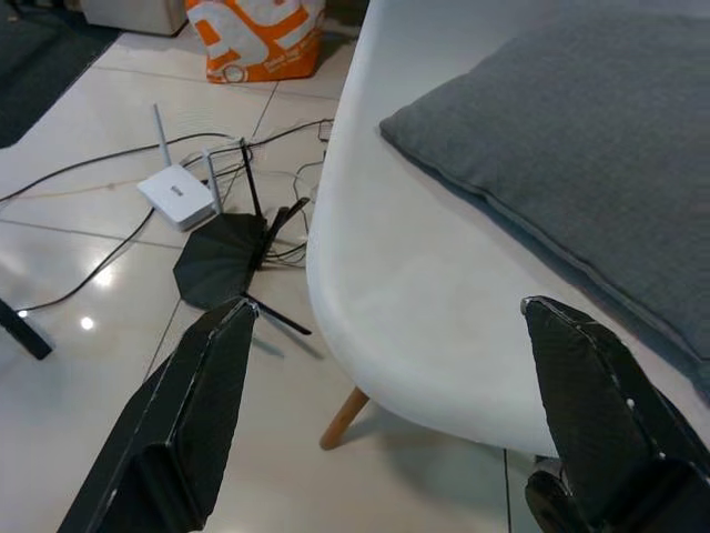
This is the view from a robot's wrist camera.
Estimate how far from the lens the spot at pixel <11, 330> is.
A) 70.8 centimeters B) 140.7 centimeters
A) 70.8 centimeters
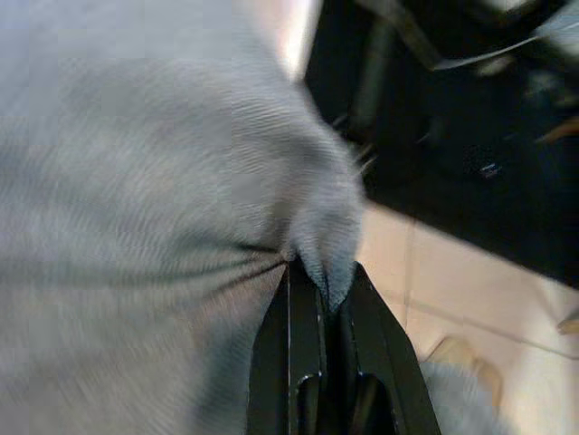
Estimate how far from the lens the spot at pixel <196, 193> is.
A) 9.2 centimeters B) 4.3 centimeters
A) 9.2 centimeters
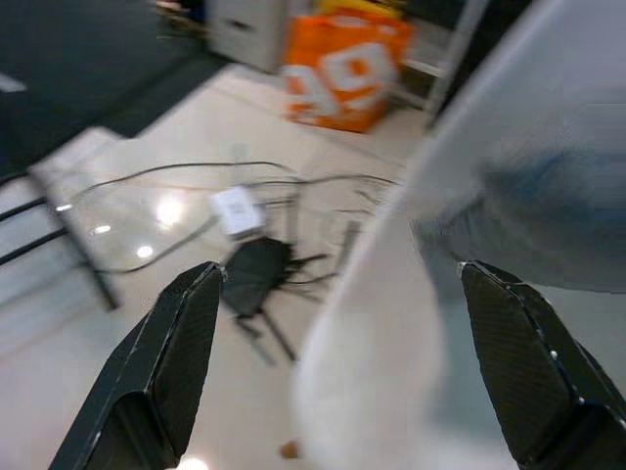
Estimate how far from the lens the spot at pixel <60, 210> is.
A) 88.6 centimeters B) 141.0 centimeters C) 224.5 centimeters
A) 88.6 centimeters
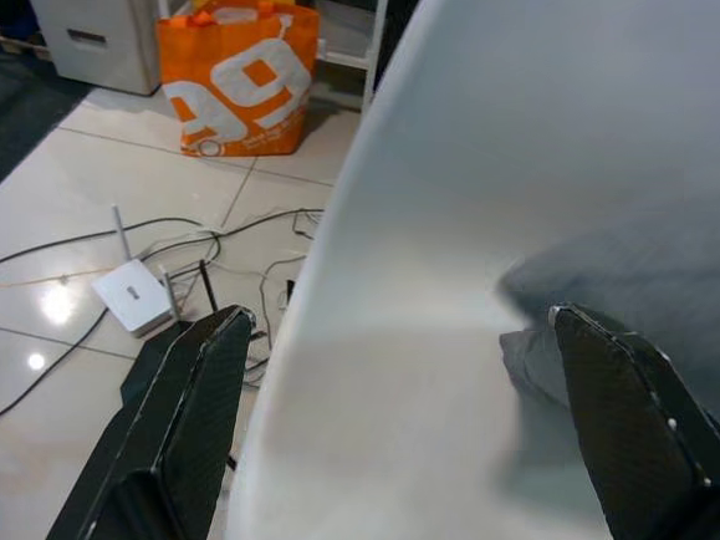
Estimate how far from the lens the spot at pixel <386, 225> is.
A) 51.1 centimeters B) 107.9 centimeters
A) 51.1 centimeters
